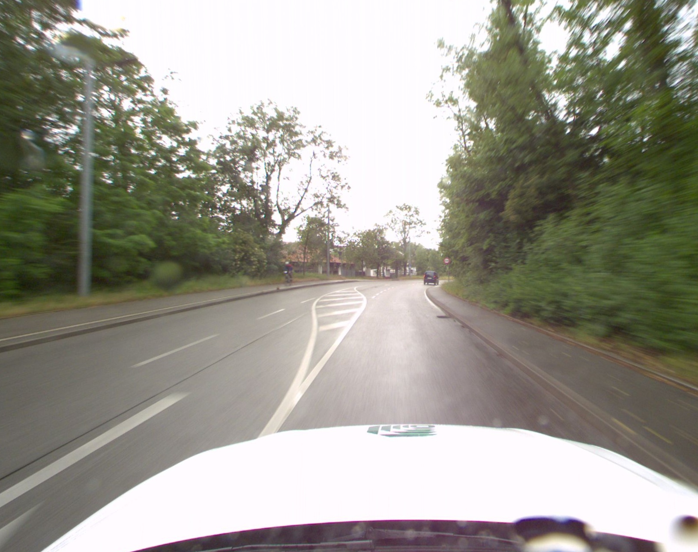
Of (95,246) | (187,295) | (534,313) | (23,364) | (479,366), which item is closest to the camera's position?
(479,366)

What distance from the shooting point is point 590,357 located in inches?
240

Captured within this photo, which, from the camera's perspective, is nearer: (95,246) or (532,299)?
(532,299)

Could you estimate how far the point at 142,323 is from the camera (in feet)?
39.6

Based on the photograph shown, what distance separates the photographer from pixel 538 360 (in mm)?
6155

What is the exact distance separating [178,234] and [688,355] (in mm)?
24268

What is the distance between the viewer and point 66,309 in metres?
14.0

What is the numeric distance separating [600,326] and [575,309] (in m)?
0.72

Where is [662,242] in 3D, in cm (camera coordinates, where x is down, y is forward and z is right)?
(-49, 567, 467)

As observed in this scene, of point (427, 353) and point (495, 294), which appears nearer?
point (427, 353)

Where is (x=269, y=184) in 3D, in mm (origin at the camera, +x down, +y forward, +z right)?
(-8559, 40332, -7231)

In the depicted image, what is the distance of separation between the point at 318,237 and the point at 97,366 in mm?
37582

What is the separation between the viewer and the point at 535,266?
11352mm

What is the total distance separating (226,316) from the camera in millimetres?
13696

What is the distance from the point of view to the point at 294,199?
134 feet

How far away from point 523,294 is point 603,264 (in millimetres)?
3050

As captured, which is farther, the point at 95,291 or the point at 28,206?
the point at 95,291

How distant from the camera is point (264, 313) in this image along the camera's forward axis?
1428 centimetres

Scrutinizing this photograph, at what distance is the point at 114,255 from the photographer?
1867 centimetres

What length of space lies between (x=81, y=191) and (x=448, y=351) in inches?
582

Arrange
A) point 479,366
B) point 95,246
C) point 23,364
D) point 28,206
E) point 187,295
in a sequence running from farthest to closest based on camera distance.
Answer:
1. point 187,295
2. point 95,246
3. point 28,206
4. point 23,364
5. point 479,366

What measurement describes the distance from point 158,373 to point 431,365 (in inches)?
161

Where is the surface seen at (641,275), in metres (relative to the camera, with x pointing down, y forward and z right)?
(-0.01, 6.34, 4.84)
